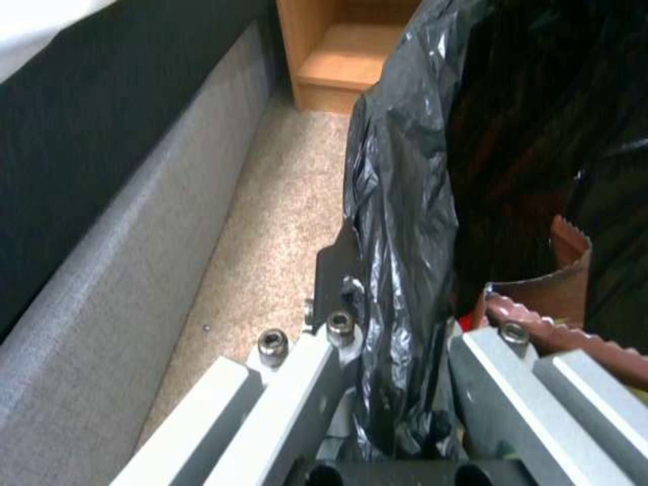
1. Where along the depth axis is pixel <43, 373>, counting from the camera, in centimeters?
29
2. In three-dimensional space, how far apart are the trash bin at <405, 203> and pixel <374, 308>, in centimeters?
3
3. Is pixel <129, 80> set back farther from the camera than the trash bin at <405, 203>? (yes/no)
Yes
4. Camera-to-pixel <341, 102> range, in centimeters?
69
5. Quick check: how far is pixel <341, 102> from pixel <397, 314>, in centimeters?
64
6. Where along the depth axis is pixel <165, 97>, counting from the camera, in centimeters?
40
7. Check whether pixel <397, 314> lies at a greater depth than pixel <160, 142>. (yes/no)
No
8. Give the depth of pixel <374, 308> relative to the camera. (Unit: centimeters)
10
